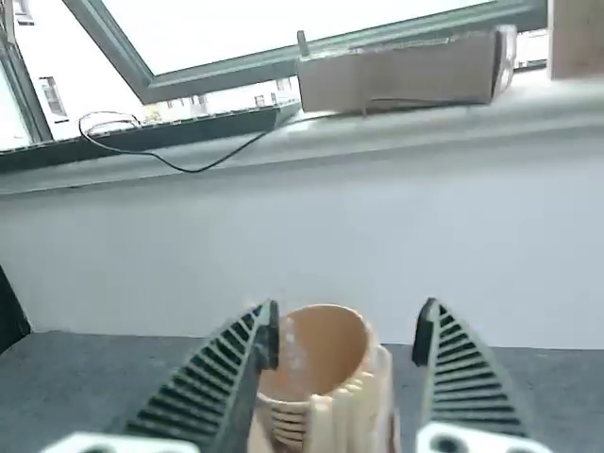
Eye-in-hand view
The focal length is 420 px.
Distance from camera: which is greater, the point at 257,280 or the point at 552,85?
point at 257,280

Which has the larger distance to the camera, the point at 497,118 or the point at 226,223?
point at 226,223

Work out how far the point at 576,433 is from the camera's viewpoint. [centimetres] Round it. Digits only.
35

